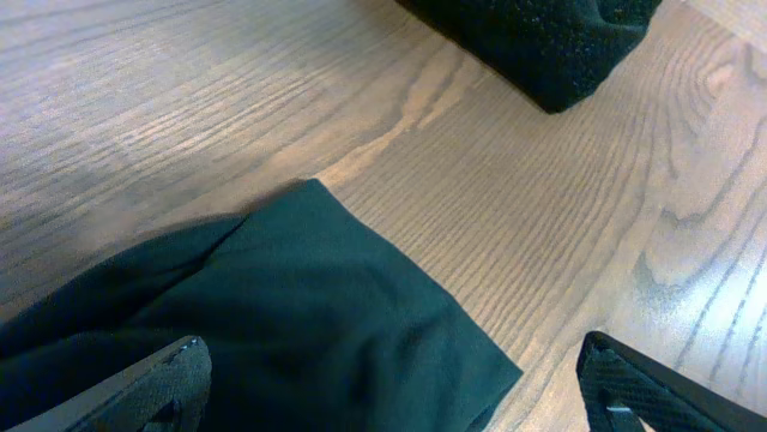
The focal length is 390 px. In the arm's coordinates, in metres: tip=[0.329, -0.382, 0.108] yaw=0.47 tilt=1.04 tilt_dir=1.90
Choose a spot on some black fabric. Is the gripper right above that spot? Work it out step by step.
Black fabric: at (350, 348)
Going straight down, the gripper lands at: (328, 406)
Offset right in the picture ~ 0.008 m
Offset up in the picture ~ 0.027 m
Picture right, in the arm's axes = (cos(yaw), sin(yaw)) = (cos(0.47), sin(0.47)) = (0.892, 0.453)
Picture up, in the arm's axes = (-sin(yaw), cos(yaw)) = (-0.453, 0.892)
Move = offset right * picture right + offset up * picture up = 0.008 * (0.892, 0.453) + 0.027 * (-0.453, 0.892) = (-0.005, 0.028) m
Goal = tip + move = (0.329, -0.382) + (-0.005, 0.028) = (0.324, -0.354) m
Distance to move = sqrt((-0.005)**2 + 0.028**2) = 0.028 m
Lined up (within 0.02 m)? 0.028 >= 0.02, so no
